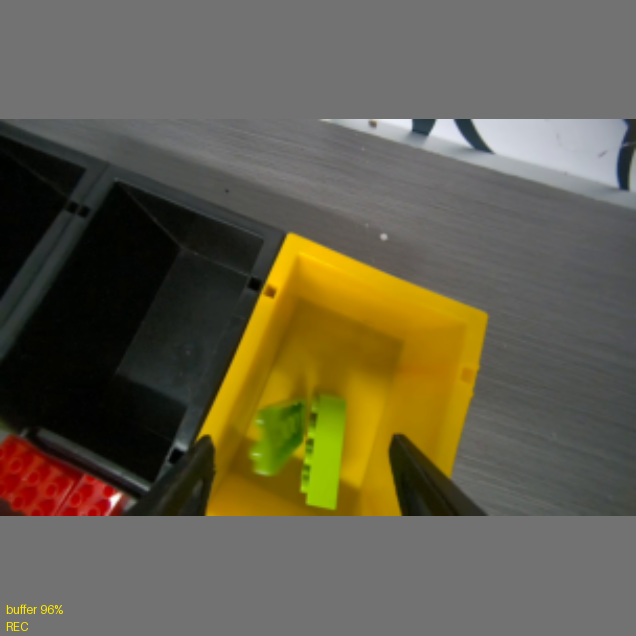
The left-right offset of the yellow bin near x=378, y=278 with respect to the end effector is 0.042m right.
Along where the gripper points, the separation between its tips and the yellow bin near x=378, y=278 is 0.059m.
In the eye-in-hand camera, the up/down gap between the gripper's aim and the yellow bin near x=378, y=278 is 0.050m up.
